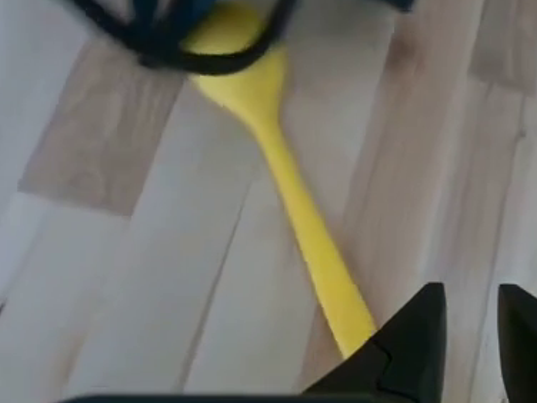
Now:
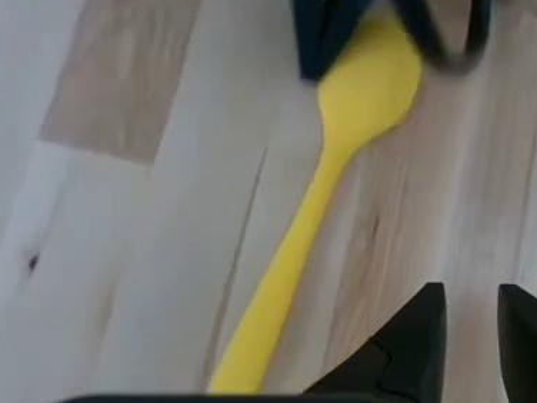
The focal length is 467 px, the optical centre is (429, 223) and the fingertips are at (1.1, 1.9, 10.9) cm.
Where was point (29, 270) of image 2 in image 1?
out of view
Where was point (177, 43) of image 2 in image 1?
[163, 107]
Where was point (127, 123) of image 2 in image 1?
[108, 178]
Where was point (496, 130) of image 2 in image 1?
[466, 198]
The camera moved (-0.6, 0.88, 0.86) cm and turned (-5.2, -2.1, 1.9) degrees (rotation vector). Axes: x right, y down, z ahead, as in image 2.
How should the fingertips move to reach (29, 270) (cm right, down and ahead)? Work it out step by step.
In image 1: out of view, so can't triangulate
Depth by eye: about 18.6 cm
Right of the camera: about -16.1 cm
Down from the camera: about 1.9 cm
From the fingertips = (right, down, depth) - fingertips = (-16.1, 1.9, 18.6) - (1.1, 1.9, 10.9) = (-17.2, 0.0, 7.7) cm
Would closing now pinch that exact spot? no
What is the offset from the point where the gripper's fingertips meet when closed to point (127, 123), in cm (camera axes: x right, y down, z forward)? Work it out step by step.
In image 1: (108, 178)
Lens distortion: small
Corrected for the turn = (108, 178) rotated by (5.2, 2.1, -1.9) degrees = (127, 147)
Disparity in y = 147 - 123 = 24 px
Pixels from centre = 147 - 223 = -76 px
Depth = (focal length * move down - pixels from centre * move ahead) / disparity = (467 * 0.88 - (-76) * 0.86) / 24 = (410.96 - (-65.36)) / 24 = 476.32 / 24 = 19.8 cm
Right of the camera = (x - centre x) * depth / focal length = (127 - 429) * 19.8 / 467 = -12.8 cm
Down from the camera = (y - centre y) * depth / focal length = (123 - 223) * 19.8 / 467 = -4.2 cm
From the fingertips = (right, down, depth) - fingertips = (-12.8, -4.2, 19.8) - (1.1, 1.9, 10.9) = (-13.9, -6.1, 8.9) cm
Would closing now pinch that exact spot? no
